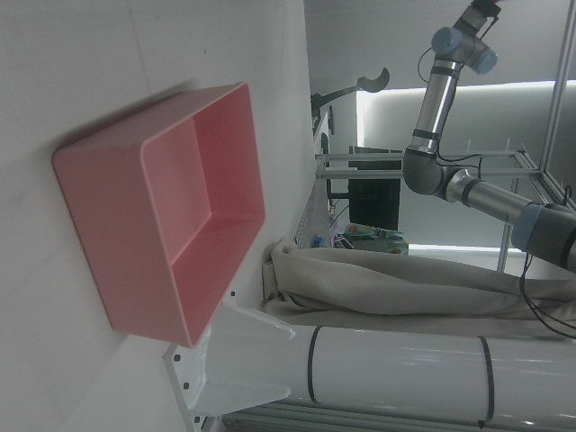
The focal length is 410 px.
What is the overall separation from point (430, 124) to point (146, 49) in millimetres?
920

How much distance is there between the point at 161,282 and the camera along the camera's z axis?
424 mm

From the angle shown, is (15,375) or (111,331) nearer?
(15,375)

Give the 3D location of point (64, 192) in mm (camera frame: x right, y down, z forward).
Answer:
(-220, -21, 405)

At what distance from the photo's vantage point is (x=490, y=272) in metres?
1.05

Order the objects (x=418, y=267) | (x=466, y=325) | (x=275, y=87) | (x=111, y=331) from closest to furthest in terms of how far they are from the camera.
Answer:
(x=111, y=331), (x=466, y=325), (x=418, y=267), (x=275, y=87)

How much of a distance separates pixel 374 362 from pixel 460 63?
37.83 inches

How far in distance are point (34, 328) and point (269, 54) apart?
0.93 metres

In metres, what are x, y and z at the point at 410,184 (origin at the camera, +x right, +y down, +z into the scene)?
(0.385, -0.096, 1.323)

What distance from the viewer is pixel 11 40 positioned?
0.35 metres

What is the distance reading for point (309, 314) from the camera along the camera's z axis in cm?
104.6

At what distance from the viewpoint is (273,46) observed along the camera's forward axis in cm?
114.4

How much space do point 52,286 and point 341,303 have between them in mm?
731

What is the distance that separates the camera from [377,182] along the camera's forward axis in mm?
2477

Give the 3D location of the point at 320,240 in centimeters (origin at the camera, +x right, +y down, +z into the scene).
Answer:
(14.1, 12.2, 189.8)

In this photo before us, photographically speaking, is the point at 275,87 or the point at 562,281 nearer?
the point at 562,281

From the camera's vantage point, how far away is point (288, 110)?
1335 millimetres

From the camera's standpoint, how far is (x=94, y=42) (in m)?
0.45

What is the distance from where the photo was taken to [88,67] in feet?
1.44

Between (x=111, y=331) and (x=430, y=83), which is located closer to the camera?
(x=111, y=331)

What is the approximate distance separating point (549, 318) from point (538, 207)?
0.26 m

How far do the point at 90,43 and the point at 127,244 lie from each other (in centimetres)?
21.9

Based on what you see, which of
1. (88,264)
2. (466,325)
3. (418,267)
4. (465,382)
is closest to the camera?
(88,264)
